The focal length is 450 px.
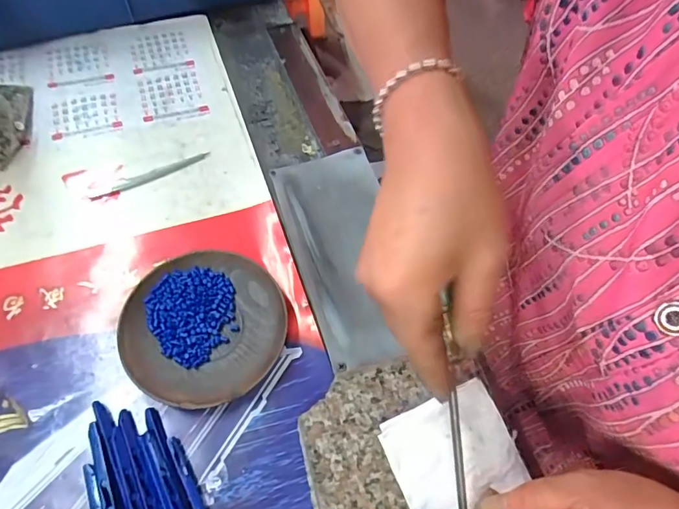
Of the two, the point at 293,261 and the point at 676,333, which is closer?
the point at 676,333

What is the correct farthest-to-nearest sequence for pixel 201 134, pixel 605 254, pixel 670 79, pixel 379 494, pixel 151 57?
pixel 151 57 → pixel 201 134 → pixel 379 494 → pixel 605 254 → pixel 670 79

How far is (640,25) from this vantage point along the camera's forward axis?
19.8 centimetres

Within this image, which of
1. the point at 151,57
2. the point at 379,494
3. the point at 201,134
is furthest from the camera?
the point at 151,57

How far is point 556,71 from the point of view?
248 mm

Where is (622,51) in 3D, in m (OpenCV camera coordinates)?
(0.131, -0.094, 0.207)

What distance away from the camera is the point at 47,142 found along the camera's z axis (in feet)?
1.363

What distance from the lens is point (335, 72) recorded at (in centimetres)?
164.3

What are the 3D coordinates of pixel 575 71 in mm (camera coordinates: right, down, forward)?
(115, -89, 219)

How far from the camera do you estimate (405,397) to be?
11.79 inches

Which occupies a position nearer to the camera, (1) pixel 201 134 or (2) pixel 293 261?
(2) pixel 293 261

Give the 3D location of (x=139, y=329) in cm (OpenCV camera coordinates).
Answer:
(-14.3, 5.4, 32.1)

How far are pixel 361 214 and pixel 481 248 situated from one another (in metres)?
0.191

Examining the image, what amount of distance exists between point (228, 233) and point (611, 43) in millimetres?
291

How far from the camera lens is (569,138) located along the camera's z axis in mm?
230

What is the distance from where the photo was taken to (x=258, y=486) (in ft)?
0.947

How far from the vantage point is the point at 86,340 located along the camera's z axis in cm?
32.7

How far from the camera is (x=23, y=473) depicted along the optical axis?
28.2 centimetres

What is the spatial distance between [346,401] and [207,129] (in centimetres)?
29.1

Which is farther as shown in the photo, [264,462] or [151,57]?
[151,57]

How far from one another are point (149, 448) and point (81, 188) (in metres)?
0.233

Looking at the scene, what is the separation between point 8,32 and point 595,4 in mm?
562

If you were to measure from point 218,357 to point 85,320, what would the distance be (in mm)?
105
